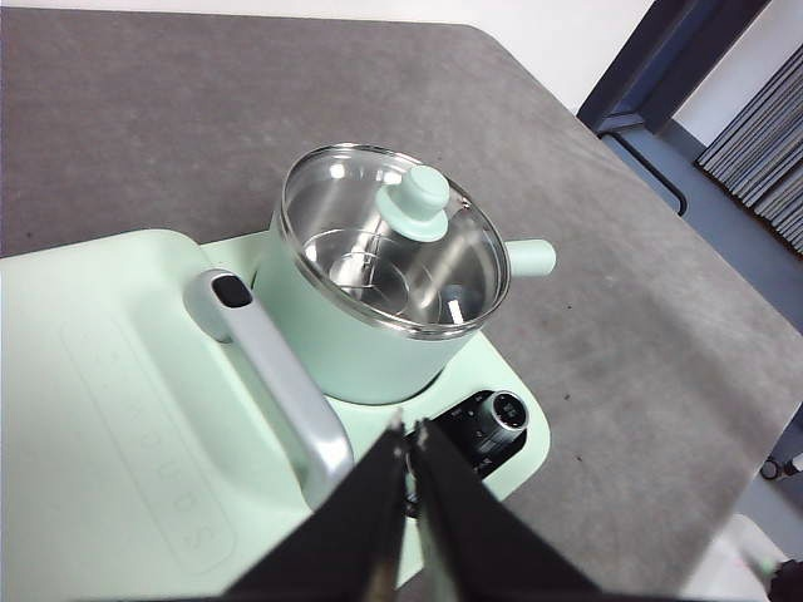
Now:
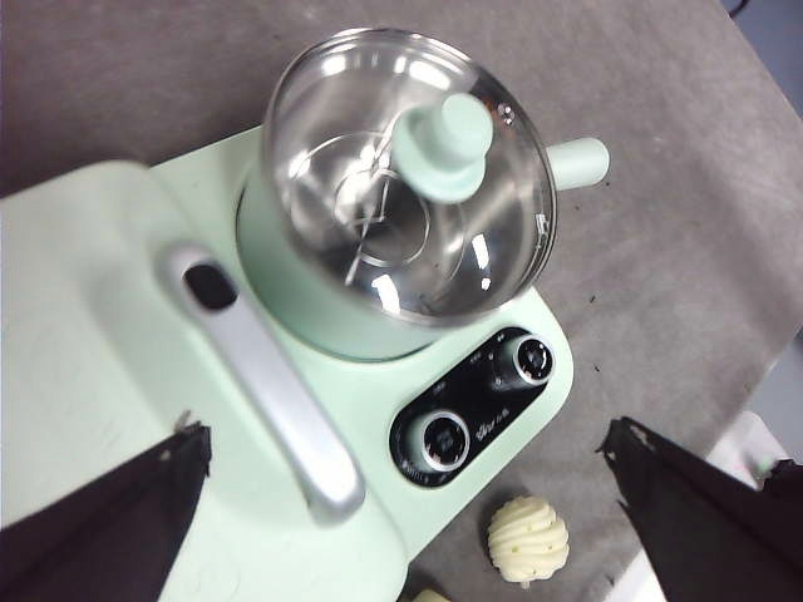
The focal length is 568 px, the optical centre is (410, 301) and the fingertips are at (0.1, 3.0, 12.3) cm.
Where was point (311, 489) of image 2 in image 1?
[307, 452]
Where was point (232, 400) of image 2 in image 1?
[242, 398]
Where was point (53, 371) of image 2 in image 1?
[95, 358]
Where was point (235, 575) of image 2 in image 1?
[232, 535]
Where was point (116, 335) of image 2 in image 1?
[149, 338]
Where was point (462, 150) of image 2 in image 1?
[427, 197]
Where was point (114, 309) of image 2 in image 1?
[150, 320]
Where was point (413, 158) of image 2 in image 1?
[393, 210]
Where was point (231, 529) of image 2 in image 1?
[232, 500]
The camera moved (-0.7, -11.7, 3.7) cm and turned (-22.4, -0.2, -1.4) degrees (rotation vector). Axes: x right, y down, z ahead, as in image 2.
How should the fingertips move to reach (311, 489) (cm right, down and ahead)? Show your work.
In image 1: (307, 452)
Lens distortion: small
Without the rotation = (307, 452) rotated by (22.4, 0.2, 1.4) degrees = (311, 224)
Disparity in y = 224 - 489 = -265 px
Pixels from centre = 224 - 301 = -77 px
Depth = (focal length × move down - pixels from centre × move ahead) / disparity = (568 × (-11.7) - (-77) × 3.7) / (-265) = (-6645.6 - (-284.9)) / (-265) = -6360.7 / (-265) = 24.0 cm
Right of the camera = (x - centre x) × depth / focal length = (311 - 410) × 24.0 / 568 = -4.2 cm
Down from the camera = (y - centre y) × depth / focal length = (489 - 301) × 24.0 / 568 = 7.9 cm
From the fingertips = (right, down, depth) - fingertips = (-4.2, 7.9, 24.0) - (0.1, 3.0, 12.3) = (-4.3, 4.9, 11.7) cm
Between the fingers? no
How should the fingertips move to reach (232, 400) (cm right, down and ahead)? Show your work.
In image 1: (242, 398)
Lens distortion: small
Without the rotation = (242, 398) rotated by (22.4, 0.2, 1.4) degrees = (243, 169)
Disparity in y = 169 - 400 = -231 px
Pixels from centre = 169 - 301 = -132 px
Depth = (focal length × move down - pixels from centre × move ahead) / disparity = (568 × (-11.7) - (-132) × 3.7) / (-231) = (-6645.6 - (-488.4)) / (-231) = -6157.2 / (-231) = 26.7 cm
Right of the camera = (x - centre x) × depth / focal length = (232 - 410) × 26.7 / 568 = -8.4 cm
Down from the camera = (y - centre y) × depth / focal length = (400 - 301) × 26.7 / 568 = 4.7 cm
From the fingertips = (right, down, depth) - fingertips = (-8.4, 4.7, 26.7) - (0.1, 3.0, 12.3) = (-8.5, 1.7, 14.4) cm
Between the fingers? no
